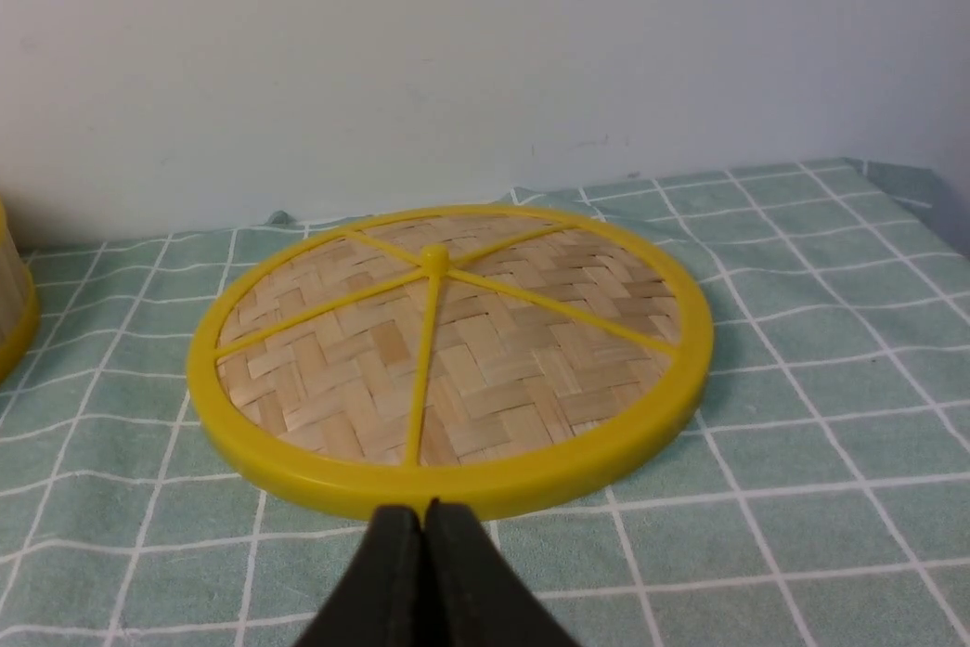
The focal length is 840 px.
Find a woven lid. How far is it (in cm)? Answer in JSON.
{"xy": [444, 340], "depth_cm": 36.6}
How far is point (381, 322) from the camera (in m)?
0.385
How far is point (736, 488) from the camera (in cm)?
31.0
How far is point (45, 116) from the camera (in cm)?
48.9
